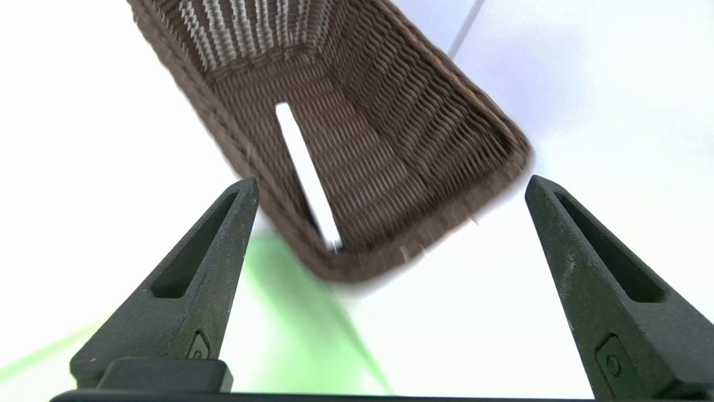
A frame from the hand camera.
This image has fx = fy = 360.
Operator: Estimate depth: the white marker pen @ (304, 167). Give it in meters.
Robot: 0.330 m
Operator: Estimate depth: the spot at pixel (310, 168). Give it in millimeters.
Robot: 330 mm
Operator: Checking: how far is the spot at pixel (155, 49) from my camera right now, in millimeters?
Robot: 246 mm
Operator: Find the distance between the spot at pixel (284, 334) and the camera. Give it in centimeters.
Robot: 26.2 cm
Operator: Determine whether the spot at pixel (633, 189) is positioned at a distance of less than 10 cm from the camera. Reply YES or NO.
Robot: NO
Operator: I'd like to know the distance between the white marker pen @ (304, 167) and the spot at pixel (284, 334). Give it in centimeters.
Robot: 14.4 cm
